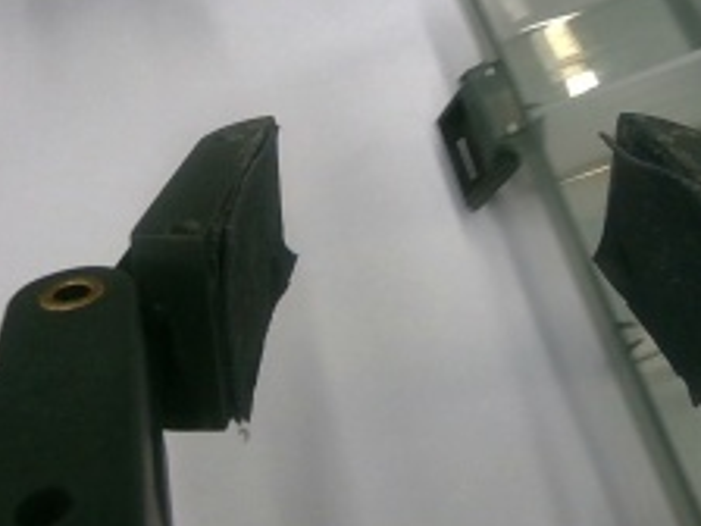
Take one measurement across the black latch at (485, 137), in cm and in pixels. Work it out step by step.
Physical span ≈ 2.7 cm
Opposite edges: (466, 74), (500, 185)
Span in pixels = √((500 - 466)² + (185 - 74)²) = 116 px
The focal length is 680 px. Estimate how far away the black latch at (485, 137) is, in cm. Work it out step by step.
Distance = focal length · physical span / span in pixels = 680 · 2.7 / 116 = 15.8 cm
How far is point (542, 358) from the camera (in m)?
0.163
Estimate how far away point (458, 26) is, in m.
0.204
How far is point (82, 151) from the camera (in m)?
0.217
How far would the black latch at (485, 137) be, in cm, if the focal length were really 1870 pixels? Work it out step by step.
Distance = focal length · physical span / span in pixels = 1870 · 2.7 / 116 = 43.5 cm
